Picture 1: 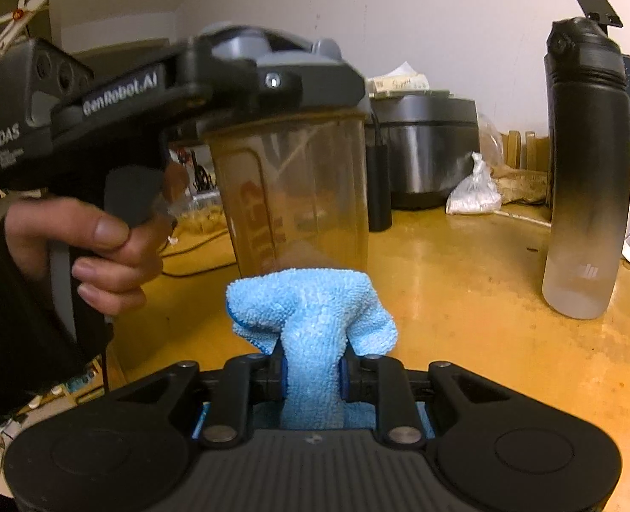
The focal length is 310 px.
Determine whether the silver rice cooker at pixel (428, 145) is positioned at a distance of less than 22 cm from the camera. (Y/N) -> N
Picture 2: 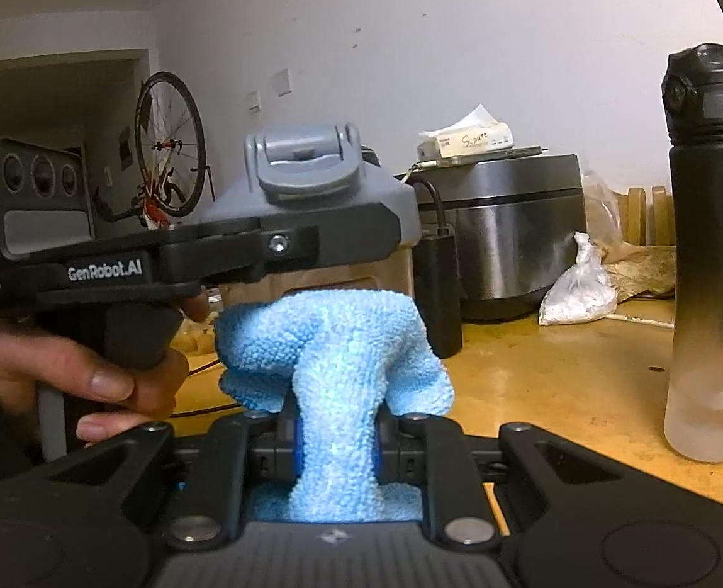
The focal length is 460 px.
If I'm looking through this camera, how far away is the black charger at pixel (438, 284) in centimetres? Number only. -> 47.3
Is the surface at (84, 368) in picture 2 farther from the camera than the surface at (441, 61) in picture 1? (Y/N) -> N
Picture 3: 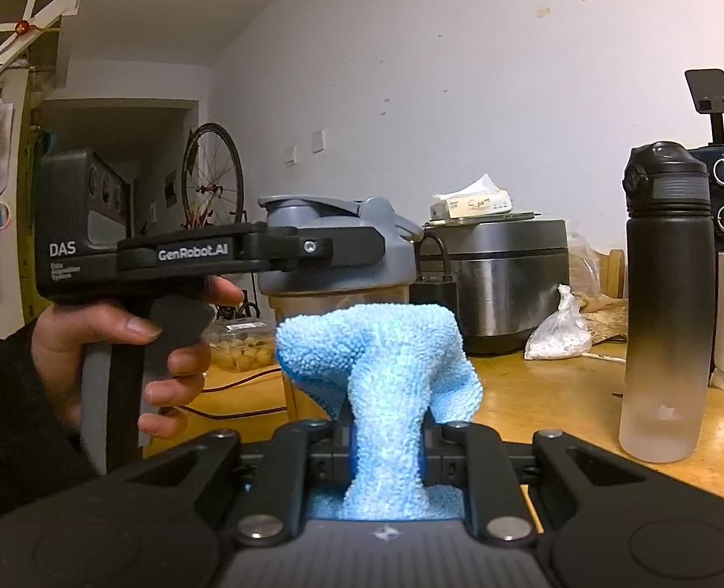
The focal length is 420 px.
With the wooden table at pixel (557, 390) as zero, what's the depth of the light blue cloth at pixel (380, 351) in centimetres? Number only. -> -33.8
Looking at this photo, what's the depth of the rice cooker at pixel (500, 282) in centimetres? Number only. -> 59.6
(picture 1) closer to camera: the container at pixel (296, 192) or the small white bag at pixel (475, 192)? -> container
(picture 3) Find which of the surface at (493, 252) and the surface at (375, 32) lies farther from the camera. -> surface at (375, 32)
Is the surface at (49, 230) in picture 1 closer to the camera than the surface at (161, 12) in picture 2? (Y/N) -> Y
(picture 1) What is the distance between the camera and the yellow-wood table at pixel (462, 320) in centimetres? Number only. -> 23.7
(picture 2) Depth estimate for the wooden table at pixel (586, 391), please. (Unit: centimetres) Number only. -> 35.9
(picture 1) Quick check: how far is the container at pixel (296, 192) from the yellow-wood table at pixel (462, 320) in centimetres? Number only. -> 17.7
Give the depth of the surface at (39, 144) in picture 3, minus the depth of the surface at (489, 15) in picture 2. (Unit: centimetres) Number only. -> 92.1
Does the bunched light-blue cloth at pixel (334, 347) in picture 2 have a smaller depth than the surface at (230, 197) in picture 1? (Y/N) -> Y
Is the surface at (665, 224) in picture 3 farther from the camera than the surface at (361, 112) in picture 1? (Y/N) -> Y
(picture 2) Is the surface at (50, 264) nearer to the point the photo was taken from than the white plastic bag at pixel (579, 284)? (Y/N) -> Y
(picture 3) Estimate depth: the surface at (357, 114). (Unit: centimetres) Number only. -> 151.7
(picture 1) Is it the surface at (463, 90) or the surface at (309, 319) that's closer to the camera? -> surface at (309, 319)
